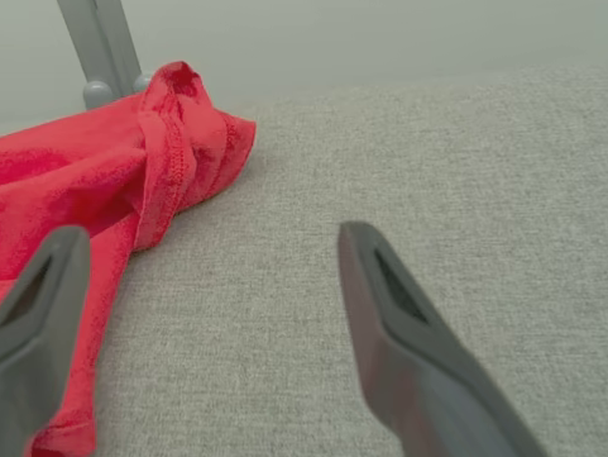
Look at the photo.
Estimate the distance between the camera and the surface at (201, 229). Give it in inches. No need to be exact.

12

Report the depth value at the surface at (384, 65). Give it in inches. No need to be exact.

29

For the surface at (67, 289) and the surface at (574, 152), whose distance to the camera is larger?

surface at (574, 152)

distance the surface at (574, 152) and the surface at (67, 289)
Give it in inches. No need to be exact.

11

